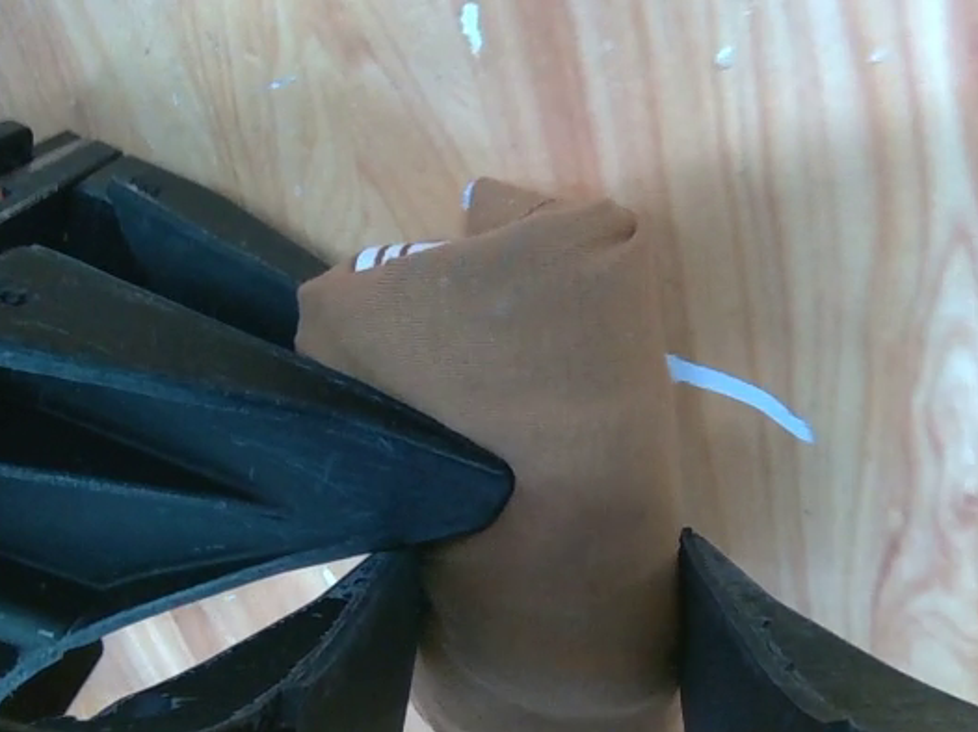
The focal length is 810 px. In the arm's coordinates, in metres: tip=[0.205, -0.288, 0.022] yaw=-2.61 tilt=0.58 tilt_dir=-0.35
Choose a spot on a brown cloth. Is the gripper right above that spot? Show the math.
Brown cloth: pixel (499, 326)
Where the gripper would land: (547, 547)
Gap right in the image: about -0.002 m
Gap up in the image: about 0.046 m
Image right, in the arm's axes = (cos(yaw), sin(yaw)) = (cos(-2.61), sin(-2.61)) = (-0.862, -0.507)
Image up, in the arm's axes = (-sin(yaw), cos(yaw)) = (0.507, -0.862)
Move = gap right * image right + gap up * image up = -0.002 * (-0.862, -0.507) + 0.046 * (0.507, -0.862) = (0.025, -0.039) m
Target = tip + move = (0.205, -0.288) + (0.025, -0.039) = (0.230, -0.327) m
Distance to move = sqrt(0.025^2 + (-0.039)^2) = 0.046 m
Lined up (within 0.02 m)? 0.046 >= 0.02, so no
